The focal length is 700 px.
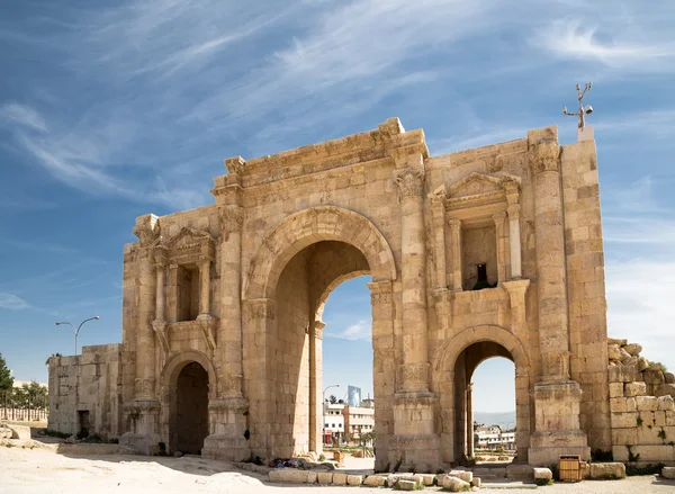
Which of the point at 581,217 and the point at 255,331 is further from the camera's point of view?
the point at 255,331

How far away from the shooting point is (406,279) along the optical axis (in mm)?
18797

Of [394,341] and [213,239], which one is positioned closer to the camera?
[394,341]

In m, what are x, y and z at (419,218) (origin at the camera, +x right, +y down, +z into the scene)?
(2.22, -0.77, 19.05)

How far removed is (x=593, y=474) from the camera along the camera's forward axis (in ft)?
50.6

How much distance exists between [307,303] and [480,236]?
317 inches

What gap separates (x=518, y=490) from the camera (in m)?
14.3

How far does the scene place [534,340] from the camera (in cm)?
1742

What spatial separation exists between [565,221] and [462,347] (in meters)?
4.16

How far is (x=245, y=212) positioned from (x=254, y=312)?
329 cm

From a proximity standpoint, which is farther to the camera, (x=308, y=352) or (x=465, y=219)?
(x=308, y=352)

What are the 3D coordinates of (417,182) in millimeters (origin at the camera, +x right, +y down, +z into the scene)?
(2209, -1761, 19203)

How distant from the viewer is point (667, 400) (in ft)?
53.1

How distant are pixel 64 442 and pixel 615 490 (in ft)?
51.4

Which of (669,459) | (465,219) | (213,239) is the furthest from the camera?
(213,239)

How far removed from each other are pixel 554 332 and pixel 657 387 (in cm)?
289

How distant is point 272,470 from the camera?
17.6m

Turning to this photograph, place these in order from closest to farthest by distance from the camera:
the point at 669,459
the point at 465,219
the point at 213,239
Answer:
the point at 669,459
the point at 465,219
the point at 213,239

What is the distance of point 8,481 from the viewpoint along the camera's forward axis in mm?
13242

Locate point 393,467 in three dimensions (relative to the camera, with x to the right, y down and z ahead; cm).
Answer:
(141, 560, 1775)

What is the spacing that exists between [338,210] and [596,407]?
8.84m

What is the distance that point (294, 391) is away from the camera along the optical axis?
76.9ft

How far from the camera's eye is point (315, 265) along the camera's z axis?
2544 centimetres
